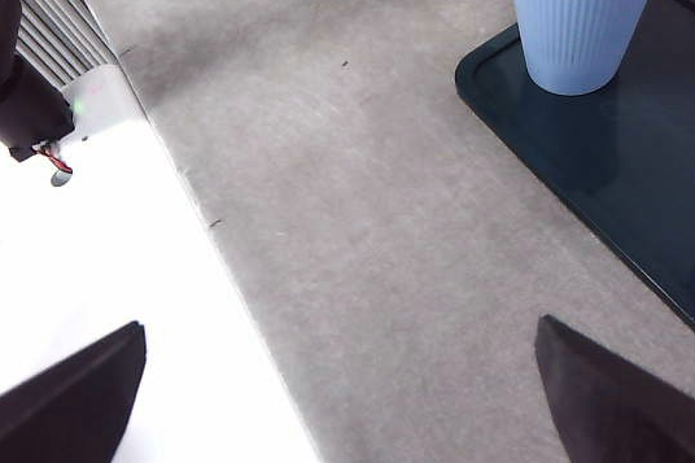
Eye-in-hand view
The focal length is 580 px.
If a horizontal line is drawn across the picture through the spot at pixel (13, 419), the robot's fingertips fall above it.
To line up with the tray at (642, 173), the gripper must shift right.
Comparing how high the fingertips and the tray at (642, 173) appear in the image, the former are lower.
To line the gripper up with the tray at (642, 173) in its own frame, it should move 0.173 meters right and 0.038 meters down.
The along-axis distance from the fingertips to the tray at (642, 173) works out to 0.216 meters.
